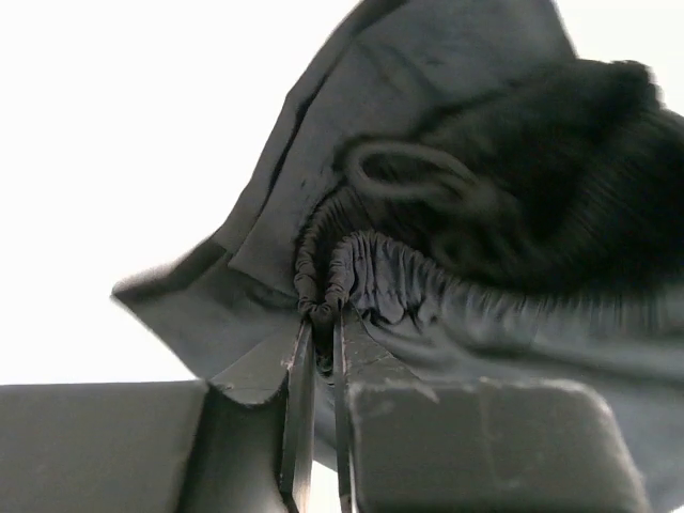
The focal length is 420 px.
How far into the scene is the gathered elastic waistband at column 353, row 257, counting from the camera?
16 centimetres
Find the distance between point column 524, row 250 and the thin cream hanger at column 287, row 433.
Not in the image
